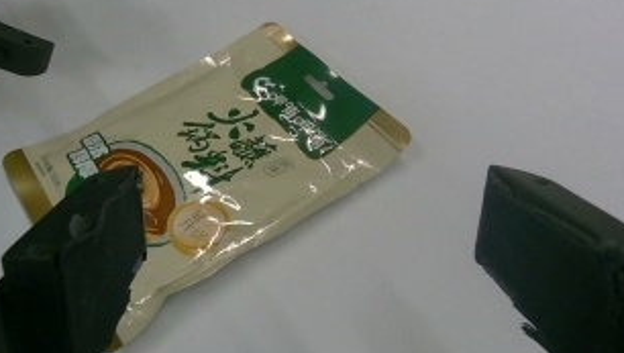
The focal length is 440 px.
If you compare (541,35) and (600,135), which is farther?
(541,35)

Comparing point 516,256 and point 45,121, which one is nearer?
point 516,256

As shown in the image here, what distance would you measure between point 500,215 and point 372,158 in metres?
0.152

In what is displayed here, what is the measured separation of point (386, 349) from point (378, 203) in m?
0.072

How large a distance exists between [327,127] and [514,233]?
17.0cm

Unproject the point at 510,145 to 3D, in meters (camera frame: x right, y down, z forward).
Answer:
(0.112, -0.018, 0.262)

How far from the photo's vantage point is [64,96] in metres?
0.258

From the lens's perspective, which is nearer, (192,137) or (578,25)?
(192,137)

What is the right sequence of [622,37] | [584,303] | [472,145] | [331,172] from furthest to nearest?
1. [622,37]
2. [472,145]
3. [331,172]
4. [584,303]

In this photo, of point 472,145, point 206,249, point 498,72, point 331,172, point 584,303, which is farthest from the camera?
point 498,72

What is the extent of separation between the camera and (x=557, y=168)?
10.07 inches

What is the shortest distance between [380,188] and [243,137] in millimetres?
79

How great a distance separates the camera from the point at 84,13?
0.298 meters

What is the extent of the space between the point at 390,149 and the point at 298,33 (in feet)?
0.369

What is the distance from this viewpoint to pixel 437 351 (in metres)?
0.201

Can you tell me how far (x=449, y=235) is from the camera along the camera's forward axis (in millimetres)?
230

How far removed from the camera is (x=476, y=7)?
1.061 feet

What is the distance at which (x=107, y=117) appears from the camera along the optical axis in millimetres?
250

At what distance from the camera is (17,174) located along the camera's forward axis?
0.714 feet

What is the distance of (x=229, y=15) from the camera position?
305mm

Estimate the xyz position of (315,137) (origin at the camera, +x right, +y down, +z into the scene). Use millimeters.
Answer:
(1, -21, 246)

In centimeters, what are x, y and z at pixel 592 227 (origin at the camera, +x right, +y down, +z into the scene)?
(4.4, 0.8, 7.3)
